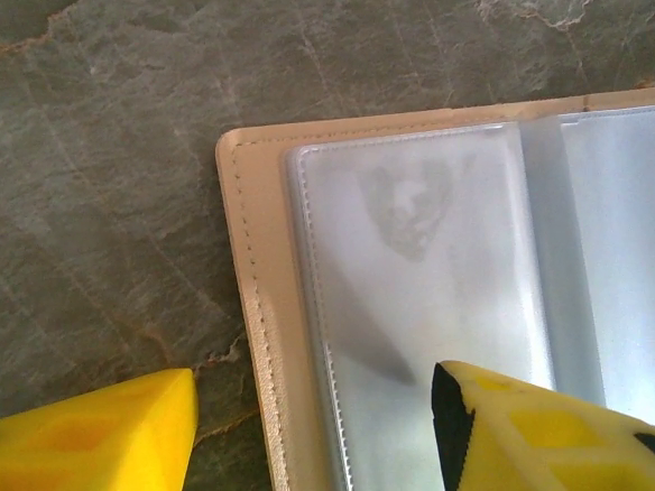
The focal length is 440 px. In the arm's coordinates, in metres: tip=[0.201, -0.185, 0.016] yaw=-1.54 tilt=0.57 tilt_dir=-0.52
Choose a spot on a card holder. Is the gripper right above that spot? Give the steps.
Card holder: pixel (404, 290)
Going straight down, the gripper lands at: (314, 386)
Error right in the image ~ 0.020 m
Error up in the image ~ 0.019 m
Image right, in the arm's axes = (cos(yaw), sin(yaw)) = (cos(-1.54), sin(-1.54)) = (0.031, -1.000)
Image up, in the arm's axes = (-sin(yaw), cos(yaw)) = (1.000, 0.031)
Move = error right * image right + error up * image up = 0.020 * (0.031, -1.000) + 0.019 * (1.000, 0.031) = (0.020, -0.019) m
Goal = tip + move = (0.201, -0.185) + (0.020, -0.019) = (0.221, -0.204) m
Length of the move = sqrt(0.020**2 + (-0.019)**2) = 0.028 m
Lined up (within 0.02 m)? 0.028 >= 0.02, so no
